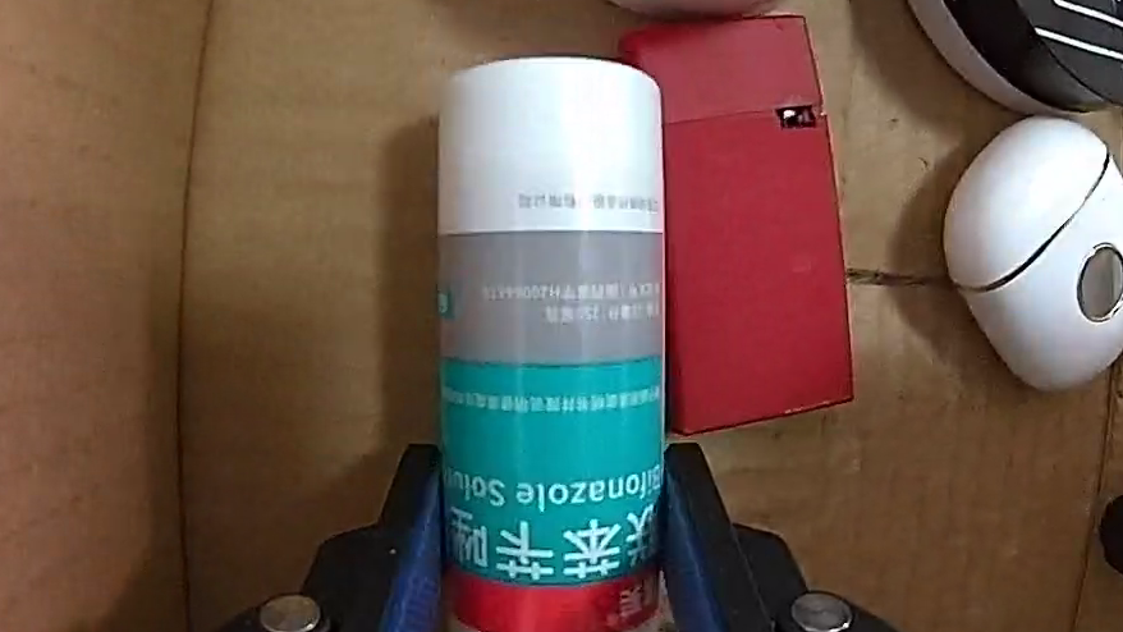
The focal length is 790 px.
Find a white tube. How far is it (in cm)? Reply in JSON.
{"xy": [550, 149], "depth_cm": 10.2}
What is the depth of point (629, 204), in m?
0.105
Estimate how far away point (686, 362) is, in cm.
12.9
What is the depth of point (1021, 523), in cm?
14.6
